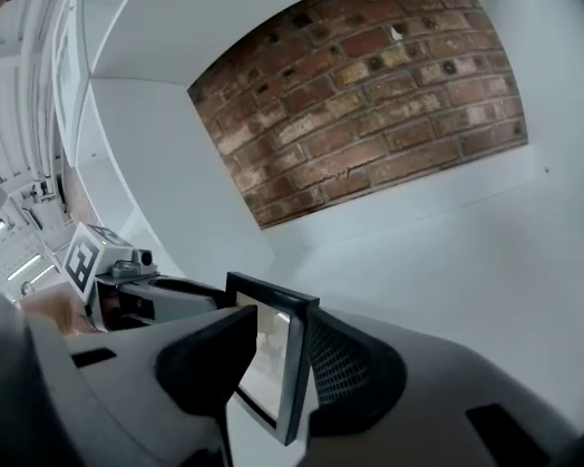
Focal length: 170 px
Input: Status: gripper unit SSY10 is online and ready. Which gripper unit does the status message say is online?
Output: SSY10
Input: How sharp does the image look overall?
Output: Somewhat soft and blurry
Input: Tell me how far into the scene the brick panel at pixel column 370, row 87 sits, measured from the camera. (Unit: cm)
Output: 27.7cm.
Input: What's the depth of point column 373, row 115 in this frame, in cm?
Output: 30.8cm.
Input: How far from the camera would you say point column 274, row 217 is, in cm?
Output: 50.7cm.
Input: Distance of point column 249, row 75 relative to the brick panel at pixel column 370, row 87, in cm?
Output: 29.4cm.
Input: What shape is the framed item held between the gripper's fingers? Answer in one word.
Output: Rectangular
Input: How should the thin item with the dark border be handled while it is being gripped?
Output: Hold it gently but firmly by its edges and avoid squeezing hard enough to crack it.
